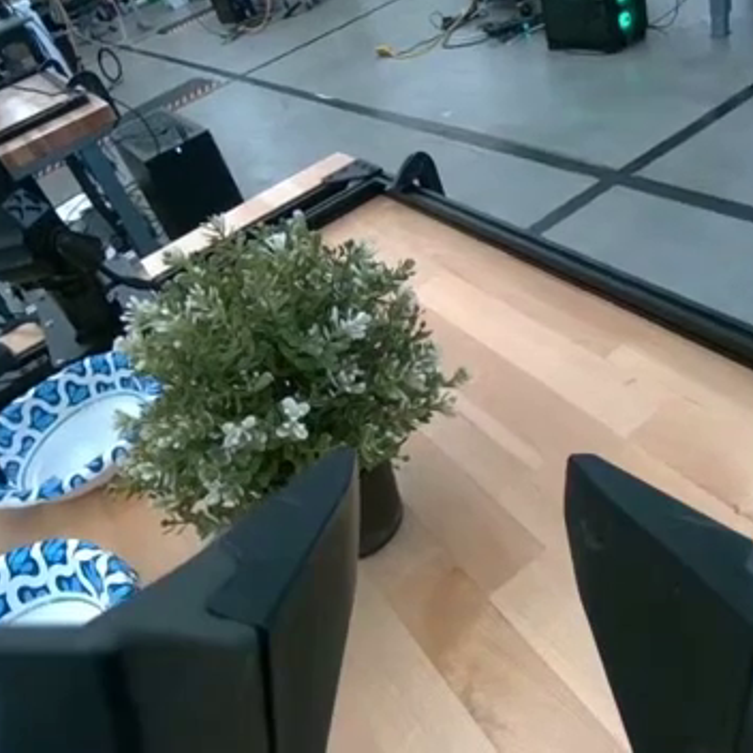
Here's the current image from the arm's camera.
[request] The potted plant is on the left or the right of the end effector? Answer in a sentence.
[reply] That's left.
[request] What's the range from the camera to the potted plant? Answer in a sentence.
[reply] It's 34.9cm away.
